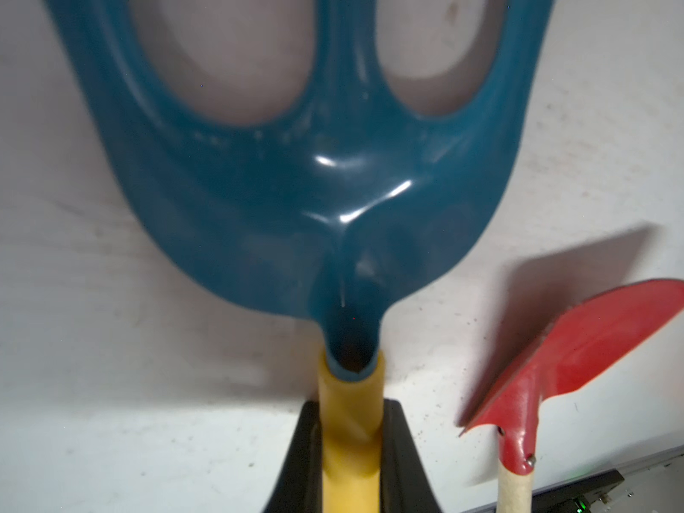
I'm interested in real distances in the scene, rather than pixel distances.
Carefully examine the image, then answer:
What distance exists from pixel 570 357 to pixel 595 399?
0.342 feet

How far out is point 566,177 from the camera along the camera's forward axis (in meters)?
0.071

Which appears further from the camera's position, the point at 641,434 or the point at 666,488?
the point at 666,488

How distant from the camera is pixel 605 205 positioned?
0.080 m

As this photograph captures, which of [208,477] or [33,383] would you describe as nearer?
[33,383]

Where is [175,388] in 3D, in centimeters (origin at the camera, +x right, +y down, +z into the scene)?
(-4.5, 3.3, 8.0)

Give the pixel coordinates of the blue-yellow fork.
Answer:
(299, 208)

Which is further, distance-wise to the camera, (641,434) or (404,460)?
(641,434)

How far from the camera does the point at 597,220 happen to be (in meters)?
0.083

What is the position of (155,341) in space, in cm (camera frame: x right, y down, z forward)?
(-4.4, 1.9, 7.0)

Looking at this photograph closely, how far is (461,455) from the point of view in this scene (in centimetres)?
16.8

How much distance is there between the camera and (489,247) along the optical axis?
0.078 meters

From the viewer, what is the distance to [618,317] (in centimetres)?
9.1

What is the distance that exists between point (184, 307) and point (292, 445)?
4.3 centimetres

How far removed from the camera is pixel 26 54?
0.039 meters

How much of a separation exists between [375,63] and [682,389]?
13.56 inches

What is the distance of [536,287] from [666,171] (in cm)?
4.6

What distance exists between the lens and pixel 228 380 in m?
0.084
